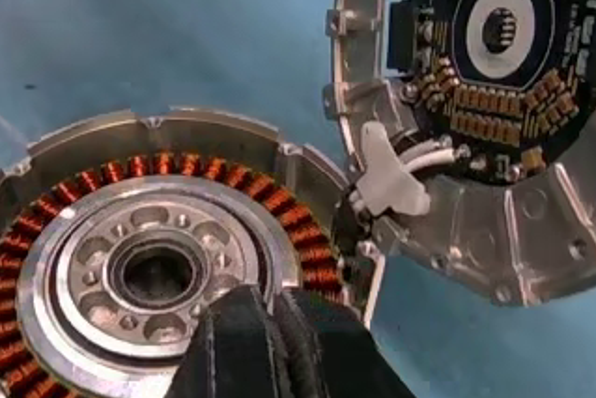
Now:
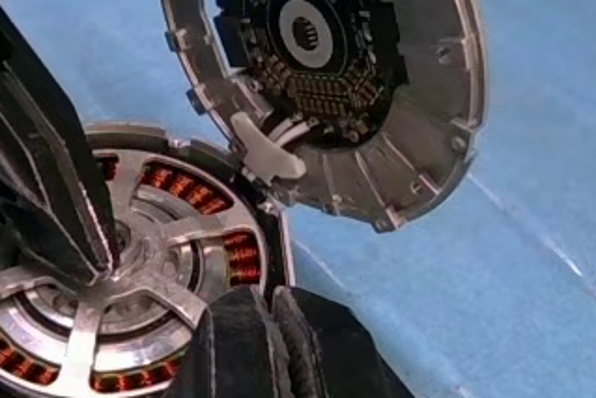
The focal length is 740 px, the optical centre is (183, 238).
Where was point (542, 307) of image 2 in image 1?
out of view
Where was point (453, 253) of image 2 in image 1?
out of view
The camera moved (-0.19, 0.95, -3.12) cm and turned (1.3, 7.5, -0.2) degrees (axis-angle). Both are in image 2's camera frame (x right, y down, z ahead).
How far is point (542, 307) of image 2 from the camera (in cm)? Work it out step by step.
In image 1: out of view, so can't triangulate
Estimated depth ~ 22.1 cm
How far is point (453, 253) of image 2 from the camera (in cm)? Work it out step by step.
In image 1: out of view, so can't triangulate
Estimated depth ~ 23.3 cm
